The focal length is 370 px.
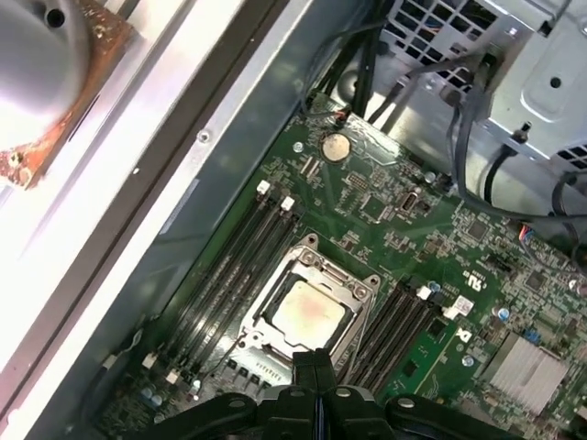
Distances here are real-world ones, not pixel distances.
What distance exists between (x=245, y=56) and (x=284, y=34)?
0.01 m

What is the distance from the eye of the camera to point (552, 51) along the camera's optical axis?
0.620 ft

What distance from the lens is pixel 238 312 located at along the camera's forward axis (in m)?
0.27

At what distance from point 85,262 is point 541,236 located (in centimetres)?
30.1

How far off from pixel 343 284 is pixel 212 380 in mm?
122

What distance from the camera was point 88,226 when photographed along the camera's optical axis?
0.970ft

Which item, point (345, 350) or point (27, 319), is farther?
point (27, 319)

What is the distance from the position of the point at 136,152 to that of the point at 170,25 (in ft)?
0.35

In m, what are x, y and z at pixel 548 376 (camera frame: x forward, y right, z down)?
(0.261, 0.186, 0.111)

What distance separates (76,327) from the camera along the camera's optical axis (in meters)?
0.12

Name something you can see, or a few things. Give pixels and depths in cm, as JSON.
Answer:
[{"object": "green motherboard", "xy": [476, 266], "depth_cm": 27.1}]

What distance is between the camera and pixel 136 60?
11.56 inches

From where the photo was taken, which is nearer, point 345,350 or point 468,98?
point 468,98

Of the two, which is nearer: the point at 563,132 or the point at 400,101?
the point at 563,132

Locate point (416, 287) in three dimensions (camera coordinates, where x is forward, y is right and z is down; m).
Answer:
(0.258, 0.089, 0.045)

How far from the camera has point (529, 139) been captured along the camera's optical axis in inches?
7.46

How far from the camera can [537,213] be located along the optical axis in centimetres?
28.5

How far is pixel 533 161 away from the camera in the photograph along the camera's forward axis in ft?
0.94
